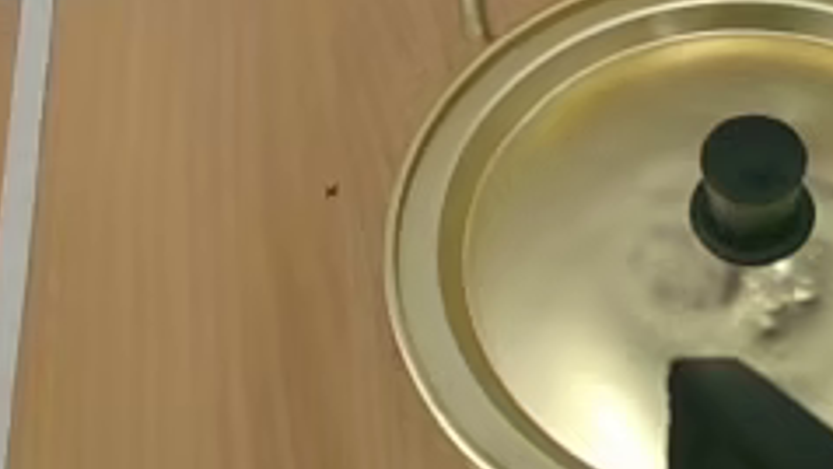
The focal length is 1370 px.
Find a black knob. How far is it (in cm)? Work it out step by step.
Pixel: (747, 204)
Edges: (752, 117), (752, 264)
Apparent size = 264 - 117 = 147 px
Real size: about 3.4 cm
Distance from the camera = focal length * real size / apparent size = 1370 * 3.4 / 147 = 31.7 cm
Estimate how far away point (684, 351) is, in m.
0.296
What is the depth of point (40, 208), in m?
0.444
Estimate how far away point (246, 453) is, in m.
0.378
